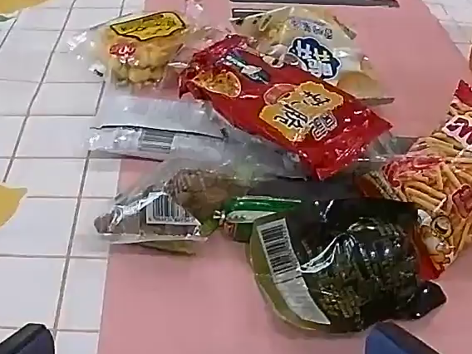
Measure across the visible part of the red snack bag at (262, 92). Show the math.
Actual size: about 11.4 cm
Edges: (197, 52), (361, 153)
Size in the image = sqrt((361 - 197)^2 + (153 - 52)^2) = 193 px
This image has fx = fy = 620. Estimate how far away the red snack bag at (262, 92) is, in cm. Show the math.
Depth = focal length * actual size / size in the image = 620 * 11.4 / 193 = 36.6 cm
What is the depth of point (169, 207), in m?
0.299
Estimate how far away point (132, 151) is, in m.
0.377
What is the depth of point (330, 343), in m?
0.276
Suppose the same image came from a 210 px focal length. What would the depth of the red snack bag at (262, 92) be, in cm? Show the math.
Depth = focal length * actual size / size in the image = 210 * 11.4 / 193 = 12.4 cm
